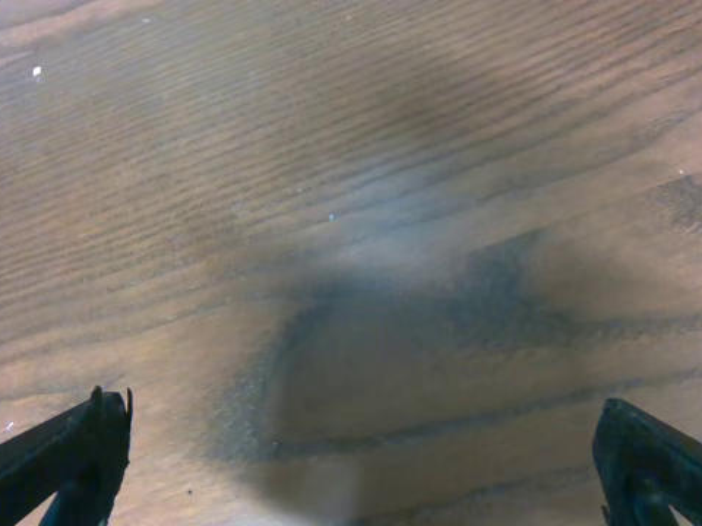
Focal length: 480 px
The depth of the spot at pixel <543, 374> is 5.8 inches.
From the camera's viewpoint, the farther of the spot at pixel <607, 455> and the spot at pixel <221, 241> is the spot at pixel <221, 241>.
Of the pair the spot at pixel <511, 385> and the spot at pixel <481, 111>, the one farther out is the spot at pixel <481, 111>.
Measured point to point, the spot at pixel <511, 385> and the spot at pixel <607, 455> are 2.3 inches apart.
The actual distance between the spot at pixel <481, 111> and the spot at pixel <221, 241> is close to 4.5 inches.
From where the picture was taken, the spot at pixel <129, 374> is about 6.8 inches away.
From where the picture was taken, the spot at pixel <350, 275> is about 6.7 inches away.
